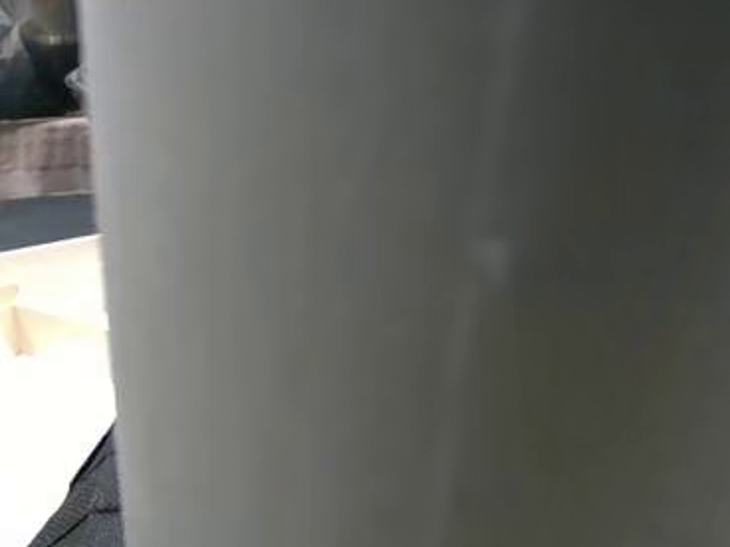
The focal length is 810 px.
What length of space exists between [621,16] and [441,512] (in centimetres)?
2.9

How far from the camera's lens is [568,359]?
4.6 cm

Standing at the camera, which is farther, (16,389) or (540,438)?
(16,389)

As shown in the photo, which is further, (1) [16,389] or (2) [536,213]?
(1) [16,389]

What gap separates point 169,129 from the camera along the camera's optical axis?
4.6 cm

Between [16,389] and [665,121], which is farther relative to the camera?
[16,389]

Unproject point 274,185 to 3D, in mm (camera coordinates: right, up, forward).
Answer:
(-5, 5, 44)

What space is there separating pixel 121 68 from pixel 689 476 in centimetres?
4.2

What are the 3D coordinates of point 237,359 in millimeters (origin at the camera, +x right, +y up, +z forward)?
(-8, -5, 49)

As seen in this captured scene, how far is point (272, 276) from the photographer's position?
0.151 ft

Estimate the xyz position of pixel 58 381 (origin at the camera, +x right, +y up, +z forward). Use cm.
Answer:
(-14.6, -5.1, 36.8)

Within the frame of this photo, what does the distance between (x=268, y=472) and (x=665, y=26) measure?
1.31 inches

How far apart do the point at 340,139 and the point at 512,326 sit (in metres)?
0.014

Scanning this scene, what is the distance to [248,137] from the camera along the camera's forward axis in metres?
0.044

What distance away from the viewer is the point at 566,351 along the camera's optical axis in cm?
4.6

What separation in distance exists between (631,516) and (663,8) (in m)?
0.029

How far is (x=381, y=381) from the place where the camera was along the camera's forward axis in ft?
0.154

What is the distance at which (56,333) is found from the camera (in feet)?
1.353

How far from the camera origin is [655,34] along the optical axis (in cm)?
4.1

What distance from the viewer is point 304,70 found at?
42mm
